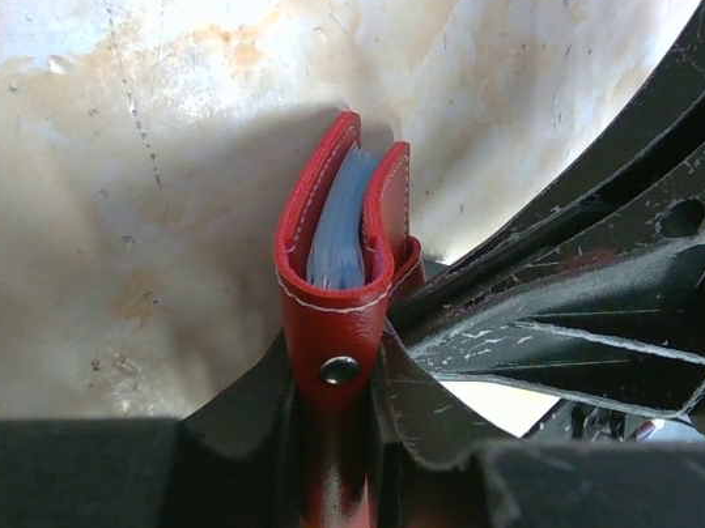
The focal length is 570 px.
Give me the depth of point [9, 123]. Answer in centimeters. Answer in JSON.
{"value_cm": 9.8}
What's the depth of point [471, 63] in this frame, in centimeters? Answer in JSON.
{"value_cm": 16.5}
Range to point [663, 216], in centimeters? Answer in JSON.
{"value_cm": 12.1}
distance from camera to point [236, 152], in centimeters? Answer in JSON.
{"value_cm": 12.9}
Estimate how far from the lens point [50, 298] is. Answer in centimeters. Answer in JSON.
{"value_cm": 11.6}
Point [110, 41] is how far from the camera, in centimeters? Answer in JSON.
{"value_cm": 10.3}
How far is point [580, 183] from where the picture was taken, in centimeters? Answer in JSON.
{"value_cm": 13.8}
